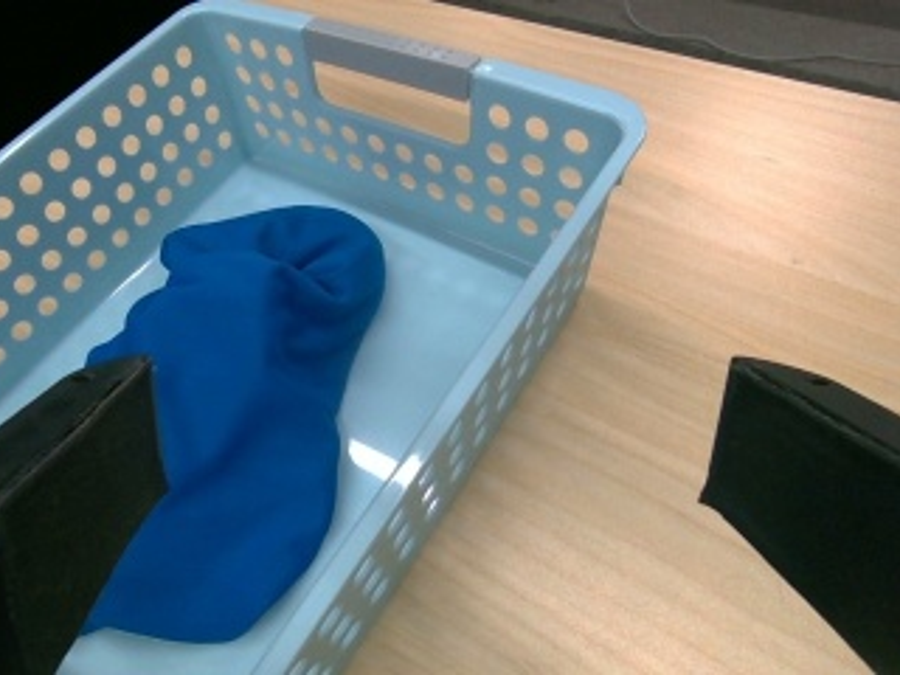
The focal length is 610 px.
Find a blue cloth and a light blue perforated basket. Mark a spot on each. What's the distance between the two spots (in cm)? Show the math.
Blue cloth: pixel (251, 409), depth ~ 20.2 cm
Light blue perforated basket: pixel (535, 170), depth ~ 22.6 cm
Difference across the image ~ 13.2 cm
Depth difference = 22.6 - 20.2 = 2.4 cm
Distance = sqrt(difference across the image**2 + depth difference**2) = sqrt(13.2**2 + 2.4**2) = 13.4 cm
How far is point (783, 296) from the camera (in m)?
0.24
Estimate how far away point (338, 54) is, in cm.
24.7
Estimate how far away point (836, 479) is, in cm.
7.1
